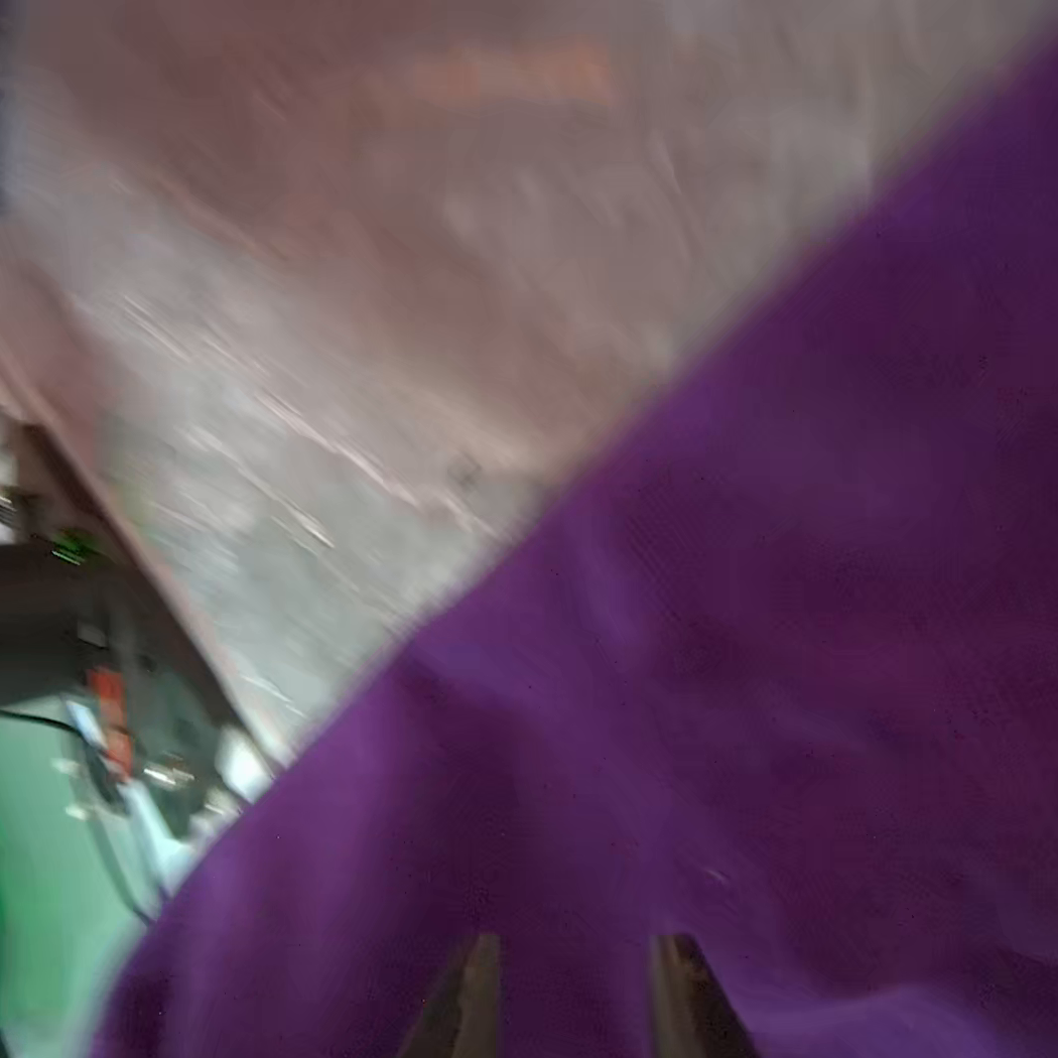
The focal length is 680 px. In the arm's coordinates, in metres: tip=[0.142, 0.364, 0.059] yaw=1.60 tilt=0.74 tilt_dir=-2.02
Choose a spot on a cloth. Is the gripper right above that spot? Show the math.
Cloth: pixel (1003, 677)
Where the gripper would land: (712, 856)
Gap right in the picture ≈ 0.043 m
Gap up in the picture ≈ 0.040 m
Picture right, in the arm's axes = (cos(yaw), sin(yaw)) = (cos(1.60), sin(1.60)) = (-0.029, 1.000)
Picture up, in the arm's axes = (-sin(yaw), cos(yaw)) = (-1.000, -0.029)
Move = gap right × picture right + gap up × picture up = 0.043 × (-0.029, 1.000) + 0.040 × (-1.000, -0.029) = (-0.041, 0.042) m
Target = tip + move = (0.142, 0.364) + (-0.041, 0.042) = (0.101, 0.406) m
Distance to move = √((-0.041)² + 0.042²) = 0.059 m
Lined up (within 0.02 m)? 0.059 ≥ 0.02, so no
